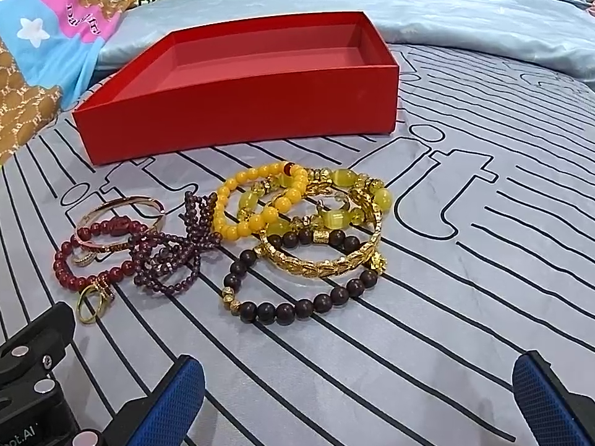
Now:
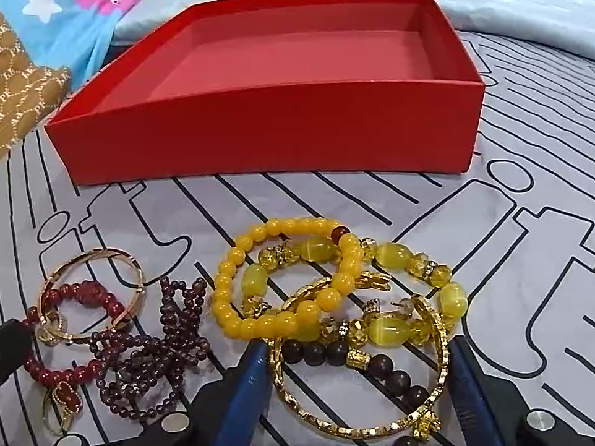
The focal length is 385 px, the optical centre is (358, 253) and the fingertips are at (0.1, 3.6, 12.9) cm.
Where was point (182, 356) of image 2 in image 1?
[201, 247]
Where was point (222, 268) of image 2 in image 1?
[218, 192]
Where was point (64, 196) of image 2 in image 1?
[81, 173]
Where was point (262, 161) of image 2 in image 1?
[246, 134]
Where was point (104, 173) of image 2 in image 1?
[118, 152]
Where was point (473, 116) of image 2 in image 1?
[394, 90]
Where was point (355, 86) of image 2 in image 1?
[306, 74]
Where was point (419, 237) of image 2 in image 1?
[360, 168]
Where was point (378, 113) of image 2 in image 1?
[324, 92]
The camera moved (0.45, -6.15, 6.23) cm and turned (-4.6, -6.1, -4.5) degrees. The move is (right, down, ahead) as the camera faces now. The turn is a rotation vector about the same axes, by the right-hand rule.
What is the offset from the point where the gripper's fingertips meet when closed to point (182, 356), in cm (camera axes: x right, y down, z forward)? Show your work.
In image 1: (201, 247)
Lens distortion: too large to triangulate
Depth ~ 12.6 cm
Right of the camera ~ -6.4 cm
Down from the camera ~ 3.8 cm
From the fingertips = (right, down, depth) - fingertips = (-6.4, 3.8, 12.6) - (0.1, 3.6, 12.9) = (-6.5, 0.2, -0.3) cm
Would closing now pinch that exact spot? no
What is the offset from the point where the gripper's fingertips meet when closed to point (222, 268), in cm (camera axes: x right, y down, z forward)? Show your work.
In image 1: (218, 192)
Lens distortion: small
Without the rotation = (218, 192) rotated by (4.6, 6.1, 4.5) degrees = (267, 153)
Parallax in y = 153 - 268 = -115 px
Pixels from centre = 153 - 253 = -100 px
Depth = (focal length * move down - pixels from centre * move ahead) / parallax = (385 * (-6.15) - (-100) * 6.23) / (-115) = (-2367.75 - (-623)) / (-115) = -1744.75 / (-115) = 15.2 cm
Right of the camera ~ -5.6 cm
Down from the camera ~ 0.6 cm
From the fingertips = (right, down, depth) - fingertips = (-5.6, 0.6, 15.2) - (0.1, 3.6, 12.9) = (-5.7, -3.0, 2.3) cm
Would closing now pinch that exact spot? no
